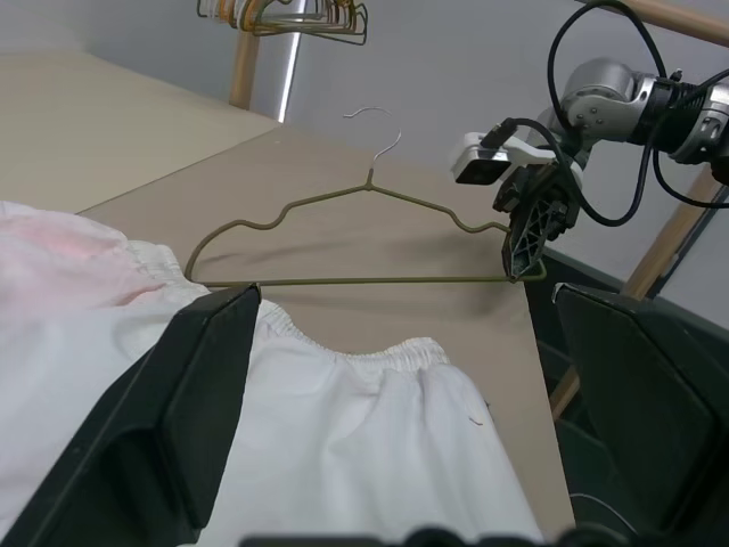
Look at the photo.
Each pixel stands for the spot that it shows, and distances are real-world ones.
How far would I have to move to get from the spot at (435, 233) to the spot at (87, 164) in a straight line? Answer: 37.0 cm
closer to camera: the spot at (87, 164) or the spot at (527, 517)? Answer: The spot at (527, 517) is closest.
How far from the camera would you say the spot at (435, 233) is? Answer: Roughly 52.0 cm from the viewpoint.
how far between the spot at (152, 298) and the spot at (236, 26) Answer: It's about 53.8 cm.
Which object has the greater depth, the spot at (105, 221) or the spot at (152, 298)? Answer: It's the spot at (105, 221).
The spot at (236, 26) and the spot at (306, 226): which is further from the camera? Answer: Farther: the spot at (236, 26)
